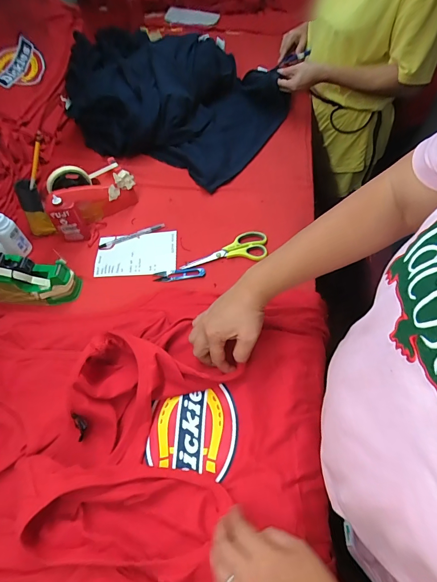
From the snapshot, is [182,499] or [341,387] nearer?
[341,387]

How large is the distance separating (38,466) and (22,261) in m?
0.349

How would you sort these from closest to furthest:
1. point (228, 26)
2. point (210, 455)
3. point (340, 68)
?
point (210, 455) → point (340, 68) → point (228, 26)

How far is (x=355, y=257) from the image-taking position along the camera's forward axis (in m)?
0.466

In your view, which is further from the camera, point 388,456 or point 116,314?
point 116,314

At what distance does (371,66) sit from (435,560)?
103.3cm

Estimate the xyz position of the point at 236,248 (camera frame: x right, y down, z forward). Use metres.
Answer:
(0.037, -0.088, 0.707)

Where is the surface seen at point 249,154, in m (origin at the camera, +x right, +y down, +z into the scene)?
(0.083, -0.359, 0.900)

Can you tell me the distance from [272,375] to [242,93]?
80.5cm

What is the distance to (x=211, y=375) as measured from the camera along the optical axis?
1.727 ft

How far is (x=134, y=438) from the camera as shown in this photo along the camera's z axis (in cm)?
50.3

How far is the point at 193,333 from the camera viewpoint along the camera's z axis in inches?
21.24

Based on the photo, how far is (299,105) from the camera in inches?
36.97

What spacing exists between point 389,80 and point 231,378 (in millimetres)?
904

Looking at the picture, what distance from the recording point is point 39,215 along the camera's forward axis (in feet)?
2.311

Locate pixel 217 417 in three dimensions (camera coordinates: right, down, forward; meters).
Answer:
(-0.001, 0.193, 0.521)

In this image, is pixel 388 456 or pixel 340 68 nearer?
pixel 388 456

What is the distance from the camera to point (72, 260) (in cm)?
69.9

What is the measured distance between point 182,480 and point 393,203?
456mm

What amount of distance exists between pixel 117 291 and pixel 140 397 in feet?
0.783

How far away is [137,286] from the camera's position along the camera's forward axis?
671mm

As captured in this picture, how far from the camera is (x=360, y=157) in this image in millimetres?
1082

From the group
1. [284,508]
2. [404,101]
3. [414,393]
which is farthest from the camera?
[404,101]
